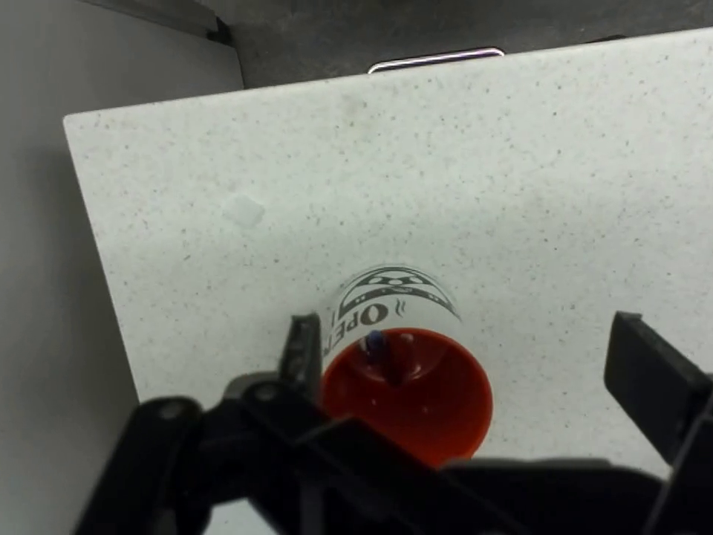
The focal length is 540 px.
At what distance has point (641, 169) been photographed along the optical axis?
31.0 cm

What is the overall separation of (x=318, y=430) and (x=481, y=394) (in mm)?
173

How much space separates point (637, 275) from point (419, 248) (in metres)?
0.133

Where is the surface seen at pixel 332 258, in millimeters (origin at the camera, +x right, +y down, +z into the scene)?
(-15, -5, 329)

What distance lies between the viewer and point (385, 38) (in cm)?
108.7

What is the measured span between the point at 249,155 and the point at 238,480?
227 mm

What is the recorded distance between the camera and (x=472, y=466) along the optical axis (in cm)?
9.7

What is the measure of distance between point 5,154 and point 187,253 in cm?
15.8

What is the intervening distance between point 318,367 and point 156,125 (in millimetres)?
220

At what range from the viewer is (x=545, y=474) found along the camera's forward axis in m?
0.094

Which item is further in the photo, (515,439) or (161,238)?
(515,439)

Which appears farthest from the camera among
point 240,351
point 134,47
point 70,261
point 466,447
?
point 134,47

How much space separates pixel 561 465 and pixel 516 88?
0.246 meters

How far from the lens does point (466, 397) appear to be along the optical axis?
276 millimetres

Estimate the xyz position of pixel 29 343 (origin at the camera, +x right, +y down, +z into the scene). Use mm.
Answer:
(-219, 51, 364)

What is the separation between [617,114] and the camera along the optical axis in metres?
0.301

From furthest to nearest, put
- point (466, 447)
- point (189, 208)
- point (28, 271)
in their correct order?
point (28, 271)
point (189, 208)
point (466, 447)

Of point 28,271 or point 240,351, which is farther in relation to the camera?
point 28,271

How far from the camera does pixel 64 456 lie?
0.383 meters

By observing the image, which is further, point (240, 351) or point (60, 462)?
point (60, 462)

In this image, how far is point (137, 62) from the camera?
23.96 inches

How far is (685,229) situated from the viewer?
12.60 inches

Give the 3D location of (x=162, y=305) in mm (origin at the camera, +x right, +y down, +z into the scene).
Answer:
(-121, 23, 339)
